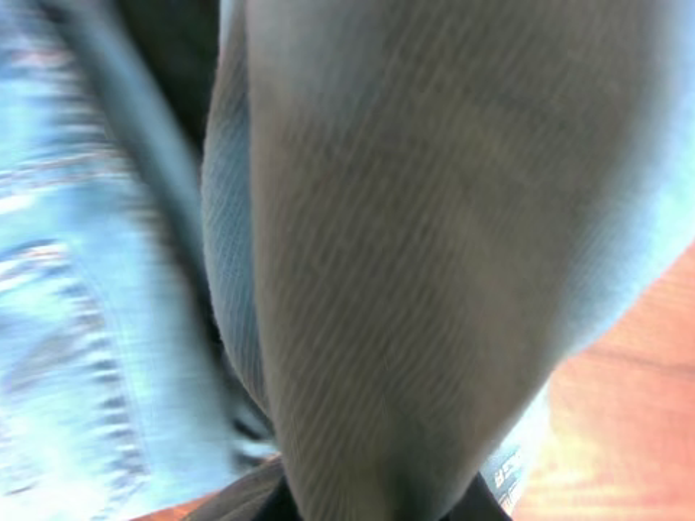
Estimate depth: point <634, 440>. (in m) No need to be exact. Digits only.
0.29
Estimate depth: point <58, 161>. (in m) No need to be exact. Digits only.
0.21
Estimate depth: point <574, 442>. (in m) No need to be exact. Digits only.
0.30
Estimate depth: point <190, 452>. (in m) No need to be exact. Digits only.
0.23
